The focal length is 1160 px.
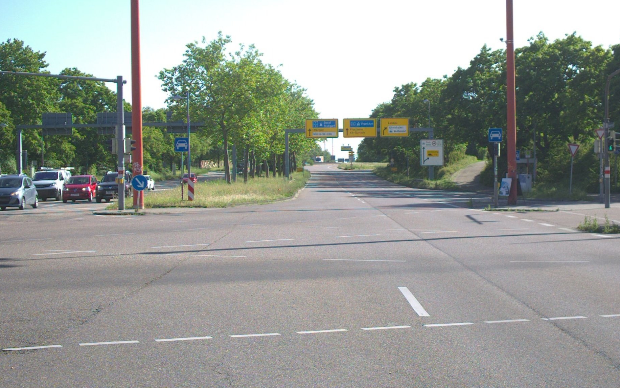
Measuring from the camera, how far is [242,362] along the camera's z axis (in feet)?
31.6

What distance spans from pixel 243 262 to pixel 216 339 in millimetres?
8668

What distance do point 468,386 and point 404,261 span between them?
11345mm

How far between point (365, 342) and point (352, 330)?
735 mm

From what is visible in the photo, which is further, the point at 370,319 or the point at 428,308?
the point at 428,308

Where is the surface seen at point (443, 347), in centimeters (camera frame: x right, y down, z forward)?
(121, 138, 1052)

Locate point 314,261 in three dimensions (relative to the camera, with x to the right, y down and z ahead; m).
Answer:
(0.07, 1.15, 19.94)

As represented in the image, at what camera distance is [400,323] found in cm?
1203

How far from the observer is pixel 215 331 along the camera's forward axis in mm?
11401

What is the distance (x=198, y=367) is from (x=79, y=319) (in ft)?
10.6

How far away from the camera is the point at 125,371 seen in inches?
360

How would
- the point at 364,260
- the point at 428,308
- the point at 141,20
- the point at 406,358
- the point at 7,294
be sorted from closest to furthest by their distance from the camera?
the point at 406,358 < the point at 428,308 < the point at 7,294 < the point at 364,260 < the point at 141,20

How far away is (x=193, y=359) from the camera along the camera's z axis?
9824 millimetres

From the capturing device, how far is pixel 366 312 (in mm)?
12992

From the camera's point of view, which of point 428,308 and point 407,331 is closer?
point 407,331

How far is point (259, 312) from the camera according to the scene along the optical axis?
12.9m

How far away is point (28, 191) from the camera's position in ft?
167

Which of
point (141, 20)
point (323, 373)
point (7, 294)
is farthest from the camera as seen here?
point (141, 20)

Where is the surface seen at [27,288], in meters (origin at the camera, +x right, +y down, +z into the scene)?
(-3.85, 1.27, 15.75)

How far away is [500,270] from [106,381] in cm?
1084

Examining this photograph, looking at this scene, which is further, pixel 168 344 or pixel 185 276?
pixel 185 276

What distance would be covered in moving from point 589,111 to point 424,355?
65.9m

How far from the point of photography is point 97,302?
13.7 metres
